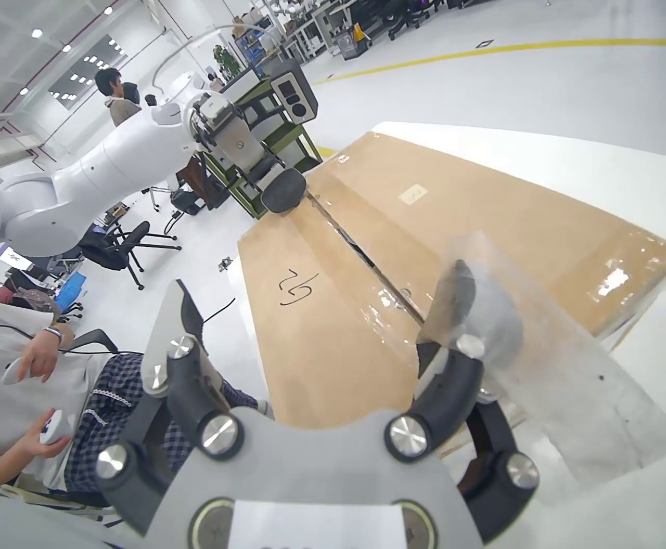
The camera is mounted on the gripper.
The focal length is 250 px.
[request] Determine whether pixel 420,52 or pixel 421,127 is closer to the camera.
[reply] pixel 421,127
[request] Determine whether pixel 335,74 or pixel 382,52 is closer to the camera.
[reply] pixel 382,52
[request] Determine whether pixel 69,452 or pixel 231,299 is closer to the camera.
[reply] pixel 69,452
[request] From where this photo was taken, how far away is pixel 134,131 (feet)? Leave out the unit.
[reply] 1.1
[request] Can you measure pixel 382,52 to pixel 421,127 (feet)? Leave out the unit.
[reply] 13.0
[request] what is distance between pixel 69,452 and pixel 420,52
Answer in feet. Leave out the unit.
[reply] 13.1
